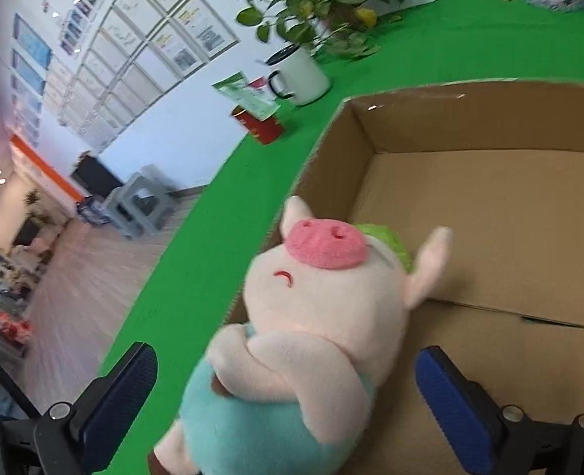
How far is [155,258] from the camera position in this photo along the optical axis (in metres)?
2.094

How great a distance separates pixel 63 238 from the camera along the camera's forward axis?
5.022m

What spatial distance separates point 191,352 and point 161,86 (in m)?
1.677

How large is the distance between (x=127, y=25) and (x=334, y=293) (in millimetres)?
1755

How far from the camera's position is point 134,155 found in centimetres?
236.4

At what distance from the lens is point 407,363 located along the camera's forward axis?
7.41 inches

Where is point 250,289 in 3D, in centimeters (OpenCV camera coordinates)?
(-2.3, 2.8, 16.6)

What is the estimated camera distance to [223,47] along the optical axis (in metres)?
1.164

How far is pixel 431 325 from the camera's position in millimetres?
196

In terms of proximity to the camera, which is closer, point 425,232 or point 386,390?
point 386,390

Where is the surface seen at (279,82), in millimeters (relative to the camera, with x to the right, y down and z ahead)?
(-22, -296, 537)

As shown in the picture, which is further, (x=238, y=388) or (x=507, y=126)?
(x=507, y=126)

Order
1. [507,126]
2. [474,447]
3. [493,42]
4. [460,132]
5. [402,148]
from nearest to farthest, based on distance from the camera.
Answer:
1. [474,447]
2. [507,126]
3. [460,132]
4. [402,148]
5. [493,42]

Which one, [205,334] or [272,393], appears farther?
[205,334]

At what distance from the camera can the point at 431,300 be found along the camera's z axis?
20.7 cm

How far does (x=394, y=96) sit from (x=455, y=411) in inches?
10.93

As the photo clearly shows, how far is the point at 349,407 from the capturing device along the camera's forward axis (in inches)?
5.06

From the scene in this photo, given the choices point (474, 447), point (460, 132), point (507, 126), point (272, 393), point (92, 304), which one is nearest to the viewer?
point (474, 447)

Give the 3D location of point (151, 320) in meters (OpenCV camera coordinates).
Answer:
(-0.215, 0.125, 0.427)

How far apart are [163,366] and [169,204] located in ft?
7.906

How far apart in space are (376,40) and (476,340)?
2.385 feet

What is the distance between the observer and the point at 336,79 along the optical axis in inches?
23.32

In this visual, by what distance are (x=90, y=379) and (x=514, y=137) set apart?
7.902ft
